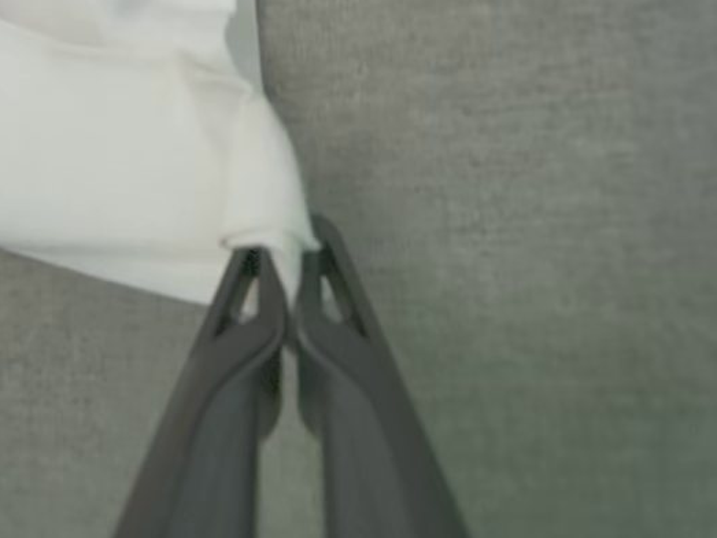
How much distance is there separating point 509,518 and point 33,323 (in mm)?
114

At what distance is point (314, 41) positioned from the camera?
14.3 centimetres

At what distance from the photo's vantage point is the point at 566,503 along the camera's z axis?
0.13 meters

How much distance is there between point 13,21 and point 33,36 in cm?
1.8

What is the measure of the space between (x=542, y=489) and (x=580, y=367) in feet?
0.08

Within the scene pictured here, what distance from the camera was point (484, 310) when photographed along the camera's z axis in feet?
0.44

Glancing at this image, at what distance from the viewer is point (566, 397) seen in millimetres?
133

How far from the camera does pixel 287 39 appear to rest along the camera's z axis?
5.74 inches

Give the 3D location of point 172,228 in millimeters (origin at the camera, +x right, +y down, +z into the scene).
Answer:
(-37, -8, 130)

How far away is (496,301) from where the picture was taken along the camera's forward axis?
13.5 centimetres

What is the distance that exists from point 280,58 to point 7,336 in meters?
0.10

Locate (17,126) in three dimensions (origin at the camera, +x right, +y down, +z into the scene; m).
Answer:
(-0.074, -0.030, 0.135)

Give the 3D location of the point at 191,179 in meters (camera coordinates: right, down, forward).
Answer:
(-0.033, -0.018, 0.128)

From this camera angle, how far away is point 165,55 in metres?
0.14

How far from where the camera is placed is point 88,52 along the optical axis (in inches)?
5.41

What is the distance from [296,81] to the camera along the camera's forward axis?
0.477ft
